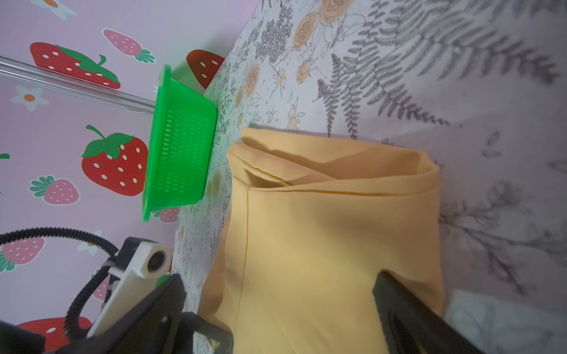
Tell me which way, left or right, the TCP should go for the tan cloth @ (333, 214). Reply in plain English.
Right, as far as I can tell.
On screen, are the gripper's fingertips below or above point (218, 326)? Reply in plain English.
The gripper's fingertips appear above point (218, 326) in the 2D image.
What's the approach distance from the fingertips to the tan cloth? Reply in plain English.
3.6cm in the pointing direction.
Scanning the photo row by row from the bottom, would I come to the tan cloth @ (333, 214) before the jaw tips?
No.
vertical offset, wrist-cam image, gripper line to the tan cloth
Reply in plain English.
That's 1.3cm up, gripper frame.
